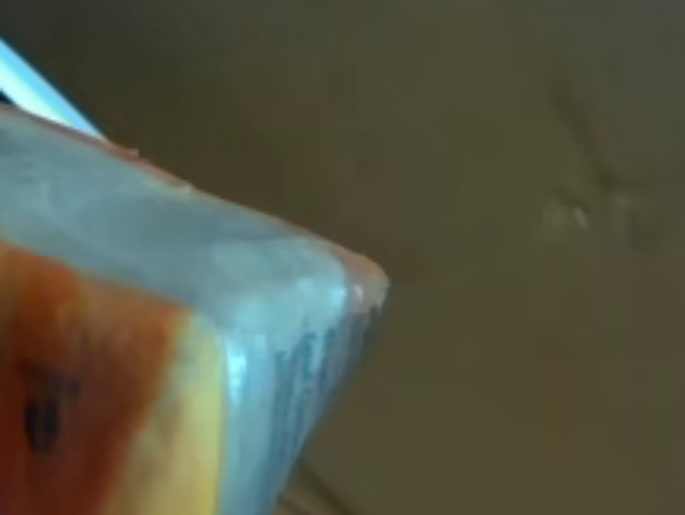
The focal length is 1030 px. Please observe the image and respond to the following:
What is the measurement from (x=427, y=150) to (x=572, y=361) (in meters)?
0.066

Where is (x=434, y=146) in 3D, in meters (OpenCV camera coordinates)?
(0.018, -0.023, 0.223)

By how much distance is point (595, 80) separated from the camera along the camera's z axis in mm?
205

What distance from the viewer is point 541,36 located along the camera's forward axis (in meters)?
0.201

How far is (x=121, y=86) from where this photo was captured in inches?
9.06

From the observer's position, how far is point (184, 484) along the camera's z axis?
69 mm

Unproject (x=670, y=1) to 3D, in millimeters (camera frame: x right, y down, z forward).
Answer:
(56, -45, 191)

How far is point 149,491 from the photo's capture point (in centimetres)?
6.8

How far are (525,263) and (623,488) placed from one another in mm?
77

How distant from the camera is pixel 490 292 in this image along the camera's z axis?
0.247 metres

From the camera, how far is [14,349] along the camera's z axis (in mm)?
73

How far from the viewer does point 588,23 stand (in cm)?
19.7

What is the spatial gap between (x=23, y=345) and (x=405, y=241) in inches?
6.84

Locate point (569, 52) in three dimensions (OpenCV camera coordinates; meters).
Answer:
(0.041, -0.039, 0.202)

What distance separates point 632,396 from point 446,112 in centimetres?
8.7

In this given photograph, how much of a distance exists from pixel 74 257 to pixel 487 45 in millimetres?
145

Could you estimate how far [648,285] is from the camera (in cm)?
23.5
